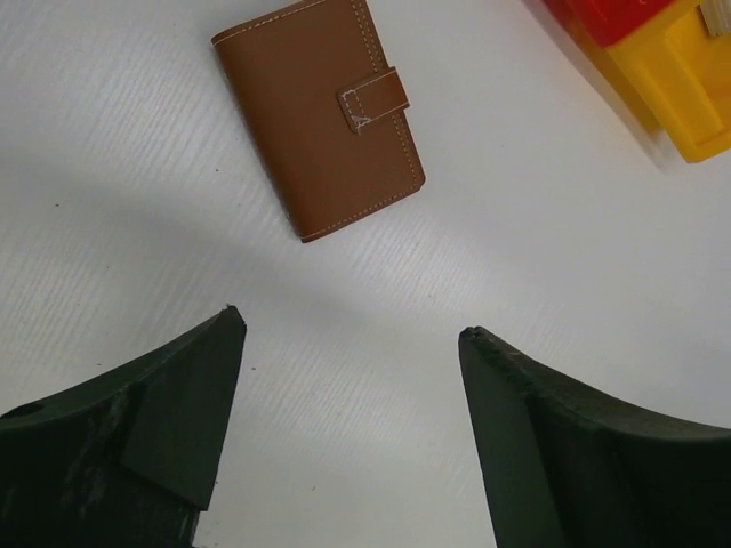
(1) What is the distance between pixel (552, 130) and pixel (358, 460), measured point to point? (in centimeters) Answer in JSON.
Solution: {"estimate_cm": 25.3}
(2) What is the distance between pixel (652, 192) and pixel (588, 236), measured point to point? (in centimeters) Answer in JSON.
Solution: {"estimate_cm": 7.3}
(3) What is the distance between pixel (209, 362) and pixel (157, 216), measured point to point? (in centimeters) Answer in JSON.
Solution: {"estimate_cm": 12.2}
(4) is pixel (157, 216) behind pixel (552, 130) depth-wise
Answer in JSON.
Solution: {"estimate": false}
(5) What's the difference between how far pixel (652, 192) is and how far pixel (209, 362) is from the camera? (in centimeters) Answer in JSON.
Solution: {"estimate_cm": 22.5}
